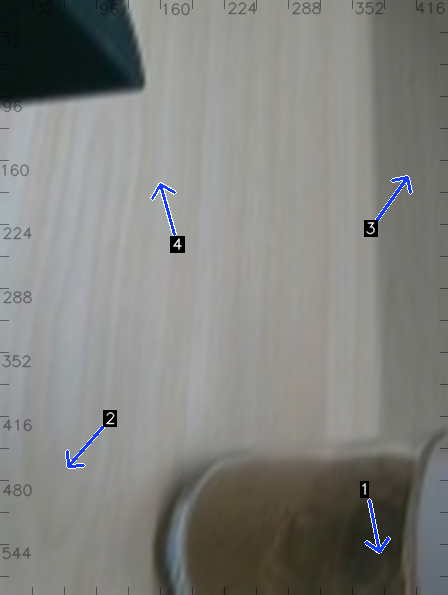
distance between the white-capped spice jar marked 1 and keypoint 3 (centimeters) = 25.2
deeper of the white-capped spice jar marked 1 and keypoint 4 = keypoint 4
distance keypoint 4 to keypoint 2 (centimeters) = 9.3
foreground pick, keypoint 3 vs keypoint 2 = keypoint 2
